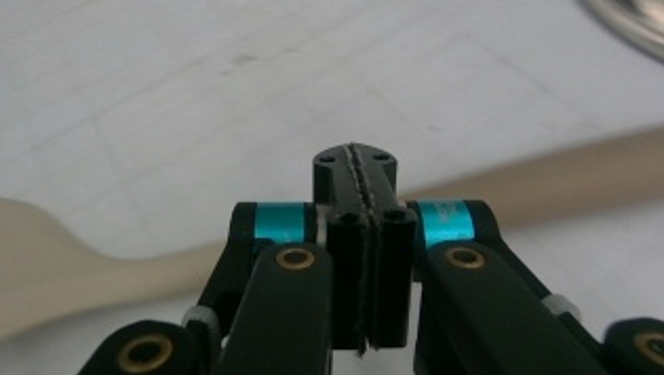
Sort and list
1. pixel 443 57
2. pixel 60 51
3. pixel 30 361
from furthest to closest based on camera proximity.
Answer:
pixel 60 51, pixel 443 57, pixel 30 361

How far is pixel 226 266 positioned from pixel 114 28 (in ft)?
0.59

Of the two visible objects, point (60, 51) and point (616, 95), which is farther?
point (60, 51)

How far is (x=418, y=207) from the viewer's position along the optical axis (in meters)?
0.08

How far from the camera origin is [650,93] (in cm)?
16.2

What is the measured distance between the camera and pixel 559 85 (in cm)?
16.7

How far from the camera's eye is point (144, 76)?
7.30 inches

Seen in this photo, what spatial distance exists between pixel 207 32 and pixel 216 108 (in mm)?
47

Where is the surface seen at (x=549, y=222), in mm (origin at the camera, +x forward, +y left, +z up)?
(136, -62, -10)

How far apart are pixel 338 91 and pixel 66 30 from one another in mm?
139

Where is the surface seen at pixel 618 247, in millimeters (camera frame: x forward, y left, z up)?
(134, -80, -17)

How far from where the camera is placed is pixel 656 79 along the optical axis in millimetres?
165

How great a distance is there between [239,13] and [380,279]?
168 millimetres

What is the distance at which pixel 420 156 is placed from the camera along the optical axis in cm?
15.4

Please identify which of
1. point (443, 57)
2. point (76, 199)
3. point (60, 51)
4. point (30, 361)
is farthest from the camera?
point (60, 51)

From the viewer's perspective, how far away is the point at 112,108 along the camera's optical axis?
0.18 m

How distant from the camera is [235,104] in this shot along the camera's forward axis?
17.3cm

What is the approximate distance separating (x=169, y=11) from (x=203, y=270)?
0.14 metres

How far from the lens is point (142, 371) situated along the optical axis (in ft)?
0.16

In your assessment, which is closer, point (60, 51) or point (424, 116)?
point (424, 116)

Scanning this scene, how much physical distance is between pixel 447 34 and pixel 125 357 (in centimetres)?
17.1

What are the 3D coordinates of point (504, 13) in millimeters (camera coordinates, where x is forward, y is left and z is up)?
(189, -71, 71)

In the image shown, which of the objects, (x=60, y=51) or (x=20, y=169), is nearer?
(x=20, y=169)
